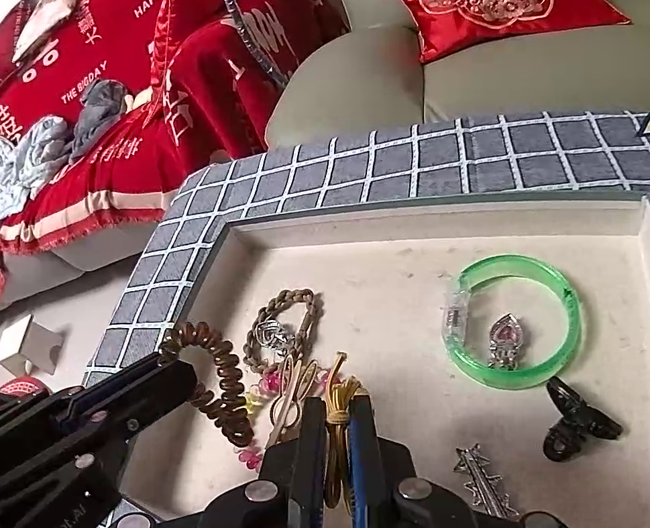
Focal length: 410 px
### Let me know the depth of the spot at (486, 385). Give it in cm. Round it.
The camera is 18 centimetres from the spot at (486, 385).

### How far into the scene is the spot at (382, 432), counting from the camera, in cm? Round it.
I'd say 19 centimetres.

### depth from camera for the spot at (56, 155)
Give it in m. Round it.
Looks like 1.29 metres.

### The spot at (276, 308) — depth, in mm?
That's 272 millimetres.

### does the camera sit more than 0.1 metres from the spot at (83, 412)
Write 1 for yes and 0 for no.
1

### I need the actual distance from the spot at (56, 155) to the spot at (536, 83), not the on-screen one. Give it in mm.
Approximately 1538 millimetres.

